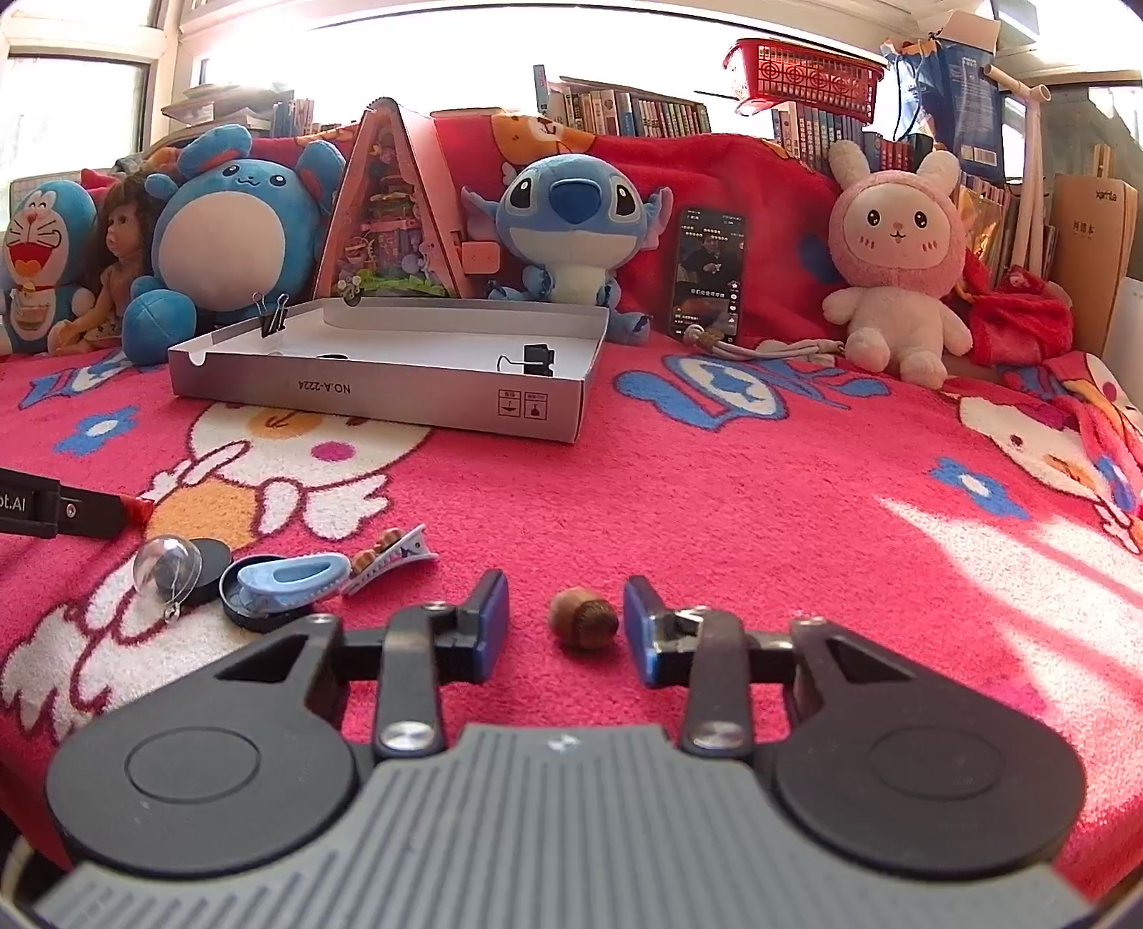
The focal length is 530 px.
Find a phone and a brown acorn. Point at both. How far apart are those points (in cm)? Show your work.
Phone: pixel (706, 271), depth ≈ 54.0 cm
Brown acorn: pixel (584, 618), depth ≈ 14.9 cm
Offset across the image ≈ 28.6 cm
Depth offset = 54.0 − 14.9 = 39.1 cm
Distance = √(offset across the image² + depth offset²) = √(28.6² + 39.1²) = 48.4 cm
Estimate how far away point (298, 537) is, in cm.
19.0
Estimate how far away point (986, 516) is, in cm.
22.9
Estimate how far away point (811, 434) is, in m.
0.319
